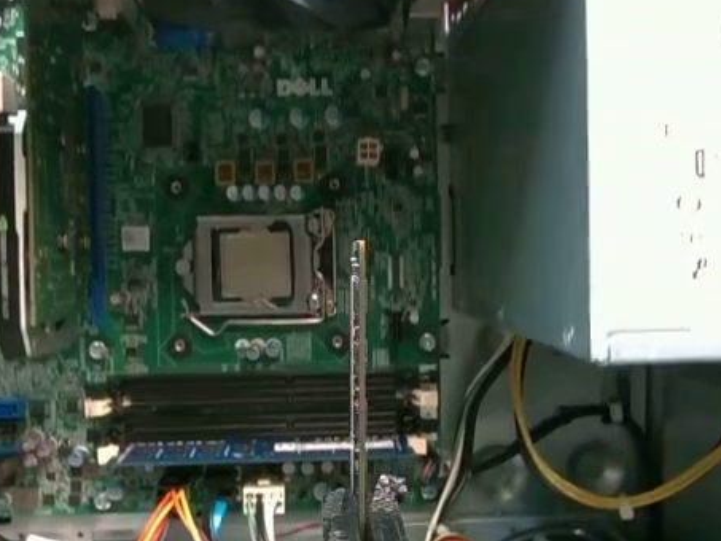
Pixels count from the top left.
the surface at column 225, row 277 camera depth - 29.2 centimetres
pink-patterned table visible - no
